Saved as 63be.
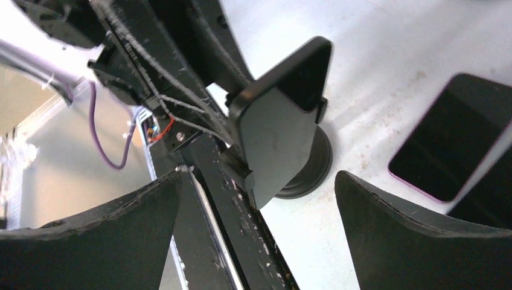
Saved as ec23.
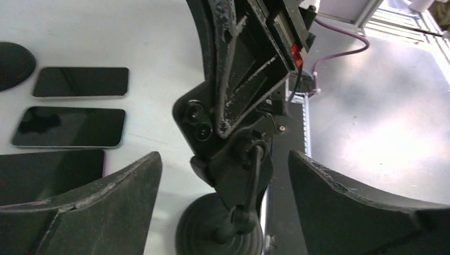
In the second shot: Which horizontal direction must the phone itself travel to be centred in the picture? right
